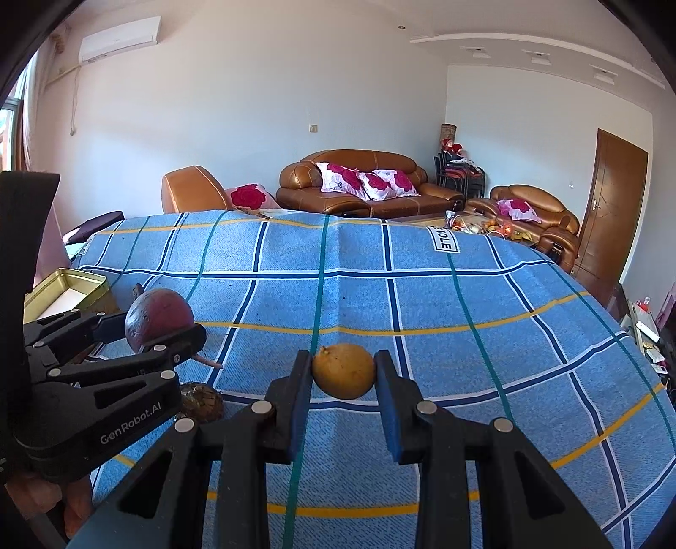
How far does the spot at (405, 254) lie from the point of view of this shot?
It's 29.9 cm away.
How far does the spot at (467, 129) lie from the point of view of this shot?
It's 321.8 cm away.
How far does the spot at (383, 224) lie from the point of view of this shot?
It's 32.4 cm away.
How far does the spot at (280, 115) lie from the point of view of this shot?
It's 214.9 cm away.
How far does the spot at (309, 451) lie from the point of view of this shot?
It's 13.8 cm away.
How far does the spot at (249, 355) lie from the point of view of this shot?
It's 20.6 cm away.
